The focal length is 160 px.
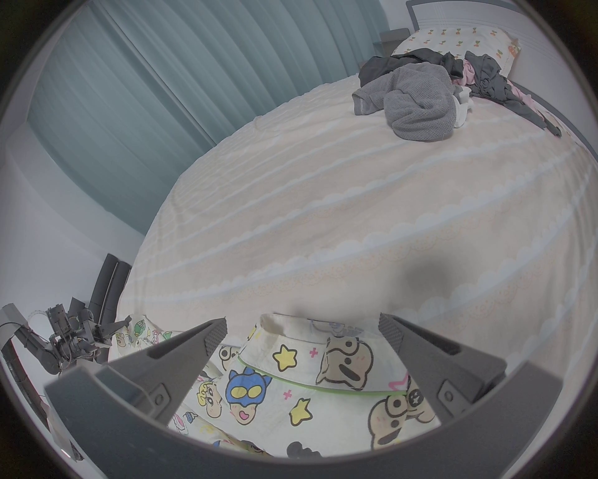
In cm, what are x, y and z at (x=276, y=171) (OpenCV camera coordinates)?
(-4.5, -14.2, 31.5)

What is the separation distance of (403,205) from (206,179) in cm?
64.9

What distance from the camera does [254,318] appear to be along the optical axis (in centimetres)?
16.7

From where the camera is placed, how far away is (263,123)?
66.8 cm

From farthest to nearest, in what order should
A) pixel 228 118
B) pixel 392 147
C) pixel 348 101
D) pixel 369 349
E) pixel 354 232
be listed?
1. pixel 228 118
2. pixel 348 101
3. pixel 392 147
4. pixel 354 232
5. pixel 369 349

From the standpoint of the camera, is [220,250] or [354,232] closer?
[354,232]

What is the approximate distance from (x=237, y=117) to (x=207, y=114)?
234mm

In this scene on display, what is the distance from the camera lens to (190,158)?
1157 millimetres

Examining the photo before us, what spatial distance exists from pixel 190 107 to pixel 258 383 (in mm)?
1541

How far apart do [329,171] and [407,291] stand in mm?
201

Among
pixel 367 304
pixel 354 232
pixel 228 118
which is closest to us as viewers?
pixel 367 304

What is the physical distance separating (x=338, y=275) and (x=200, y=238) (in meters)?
0.310

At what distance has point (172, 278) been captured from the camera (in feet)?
0.982

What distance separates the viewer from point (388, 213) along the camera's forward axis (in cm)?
15.8

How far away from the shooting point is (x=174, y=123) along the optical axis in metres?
0.896

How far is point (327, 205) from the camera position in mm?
204

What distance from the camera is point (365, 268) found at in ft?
0.469

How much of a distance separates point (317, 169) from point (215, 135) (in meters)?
1.297

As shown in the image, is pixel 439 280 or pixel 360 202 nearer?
pixel 439 280

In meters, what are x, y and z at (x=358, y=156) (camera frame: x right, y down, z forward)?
(0.096, -0.134, 0.230)

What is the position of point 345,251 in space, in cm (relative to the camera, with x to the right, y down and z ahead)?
(4.8, 1.1, 15.9)

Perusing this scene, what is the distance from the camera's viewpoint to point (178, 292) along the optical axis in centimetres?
26.2

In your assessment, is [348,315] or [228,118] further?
[228,118]
